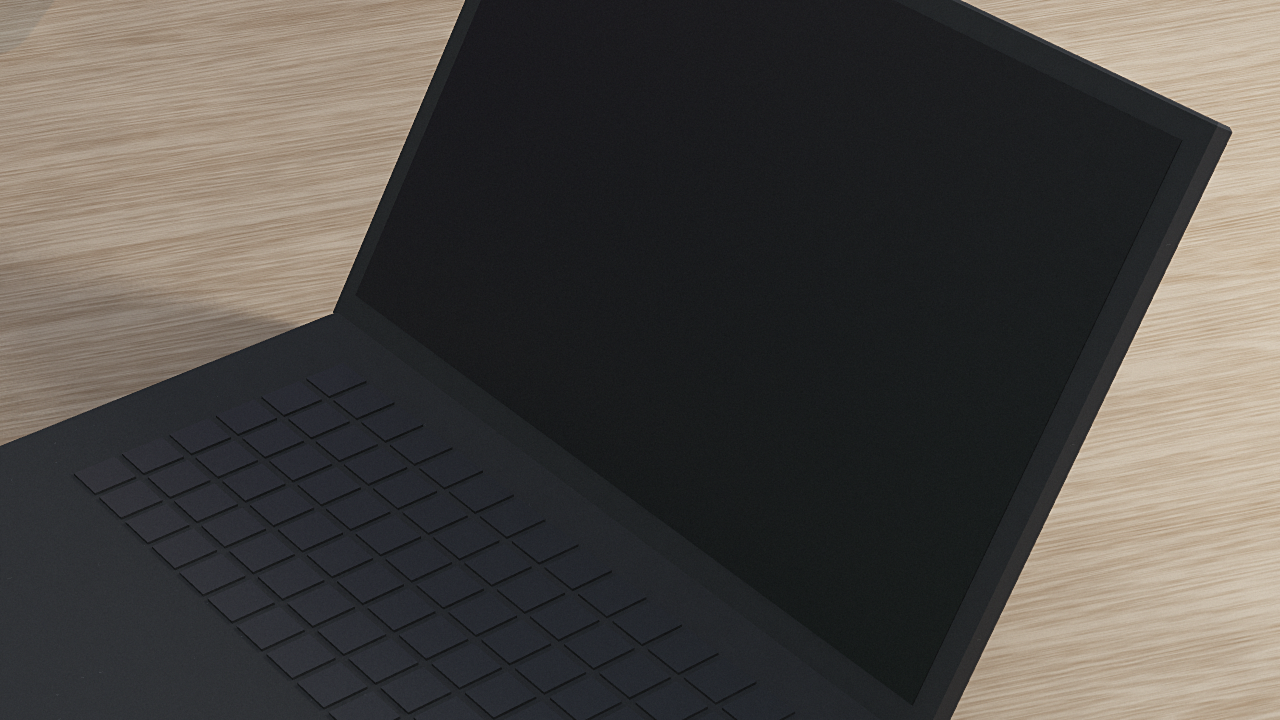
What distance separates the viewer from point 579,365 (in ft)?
3.283

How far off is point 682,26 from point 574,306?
10.4 centimetres

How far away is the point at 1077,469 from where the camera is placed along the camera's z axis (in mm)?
1011

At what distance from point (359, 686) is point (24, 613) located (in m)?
0.123

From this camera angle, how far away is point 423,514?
0.982 metres

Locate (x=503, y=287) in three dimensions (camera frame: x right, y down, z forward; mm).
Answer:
(-49, -26, 1035)

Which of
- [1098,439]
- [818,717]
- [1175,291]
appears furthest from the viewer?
[1175,291]

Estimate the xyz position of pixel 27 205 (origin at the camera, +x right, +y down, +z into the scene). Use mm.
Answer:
(-256, -65, 1208)

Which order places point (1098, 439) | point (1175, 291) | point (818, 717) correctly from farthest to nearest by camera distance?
point (1175, 291)
point (1098, 439)
point (818, 717)

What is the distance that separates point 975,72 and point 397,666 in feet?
0.853

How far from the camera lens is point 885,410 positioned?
35.45 inches

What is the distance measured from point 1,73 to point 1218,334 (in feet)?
1.874

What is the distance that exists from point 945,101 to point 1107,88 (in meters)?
0.061

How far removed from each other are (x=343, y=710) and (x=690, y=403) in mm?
158

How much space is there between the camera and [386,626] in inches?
36.69

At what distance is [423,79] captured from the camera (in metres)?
1.291

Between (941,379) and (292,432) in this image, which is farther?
(292,432)

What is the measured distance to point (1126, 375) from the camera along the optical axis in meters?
1.060

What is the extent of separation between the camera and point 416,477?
3.285ft

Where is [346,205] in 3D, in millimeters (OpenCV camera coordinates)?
(-121, -64, 1196)

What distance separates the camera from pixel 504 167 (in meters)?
1.046

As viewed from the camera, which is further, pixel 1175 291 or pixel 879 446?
pixel 1175 291
